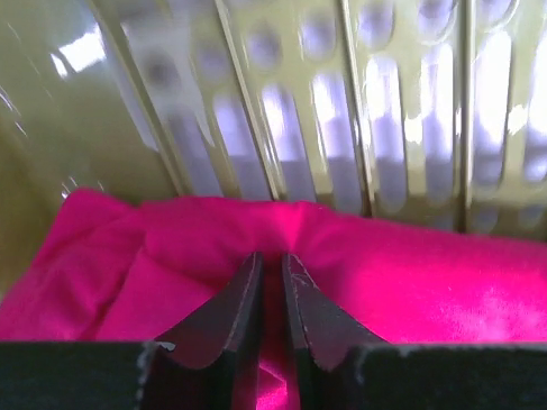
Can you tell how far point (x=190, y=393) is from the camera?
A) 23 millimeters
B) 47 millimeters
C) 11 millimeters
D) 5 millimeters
B

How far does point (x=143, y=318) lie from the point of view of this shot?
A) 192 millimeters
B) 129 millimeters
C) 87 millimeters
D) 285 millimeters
B

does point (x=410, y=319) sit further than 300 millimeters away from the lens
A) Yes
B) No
B

